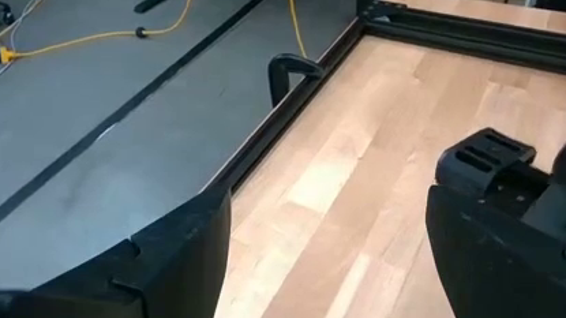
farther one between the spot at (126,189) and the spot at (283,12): the spot at (283,12)
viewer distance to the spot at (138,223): 1.57 m
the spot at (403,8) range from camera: 0.71 m
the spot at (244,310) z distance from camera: 0.39 m
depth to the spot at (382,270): 0.40 m
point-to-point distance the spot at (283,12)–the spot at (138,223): 1.63 m
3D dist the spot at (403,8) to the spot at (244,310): 0.55 m
